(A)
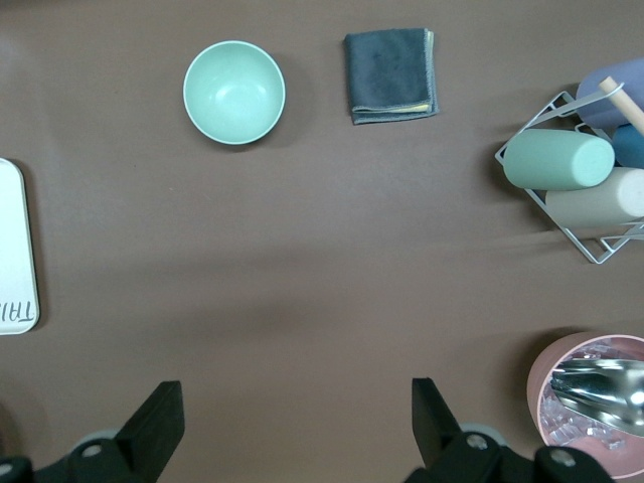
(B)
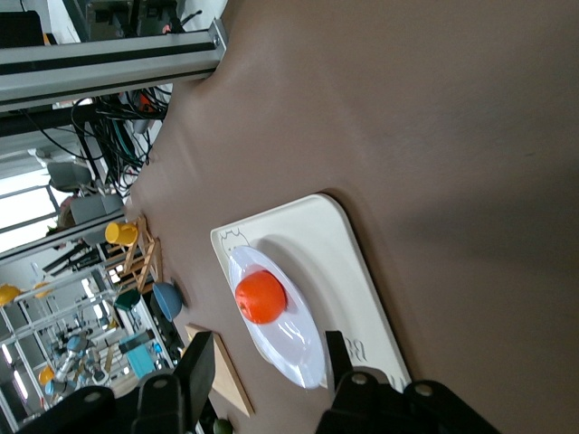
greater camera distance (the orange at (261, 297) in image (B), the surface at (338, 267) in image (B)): the orange at (261, 297) in image (B)
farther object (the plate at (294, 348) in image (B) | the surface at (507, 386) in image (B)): the plate at (294, 348) in image (B)
